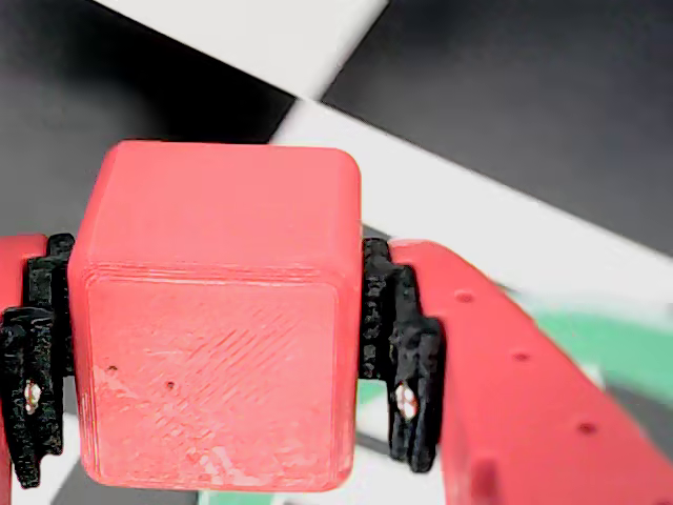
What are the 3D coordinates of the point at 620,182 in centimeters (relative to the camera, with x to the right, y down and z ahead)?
(2.6, -0.7, 6.9)

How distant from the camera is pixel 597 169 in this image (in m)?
0.068

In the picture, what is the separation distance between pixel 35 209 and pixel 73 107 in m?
0.011

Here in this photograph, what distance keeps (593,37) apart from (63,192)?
0.172ft

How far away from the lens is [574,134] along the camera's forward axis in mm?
66

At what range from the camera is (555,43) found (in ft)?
0.203

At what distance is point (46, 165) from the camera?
0.065m

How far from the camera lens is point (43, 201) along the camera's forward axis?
66 mm

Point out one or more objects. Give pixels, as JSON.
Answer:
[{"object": "red cube", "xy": [216, 317]}]

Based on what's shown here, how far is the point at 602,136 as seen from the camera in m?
0.066

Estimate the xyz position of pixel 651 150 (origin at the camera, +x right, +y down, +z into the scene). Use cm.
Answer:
(2.9, -1.0, 6.7)

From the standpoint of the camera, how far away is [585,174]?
0.223ft

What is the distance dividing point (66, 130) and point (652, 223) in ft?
0.195

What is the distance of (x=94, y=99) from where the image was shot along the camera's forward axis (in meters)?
0.062
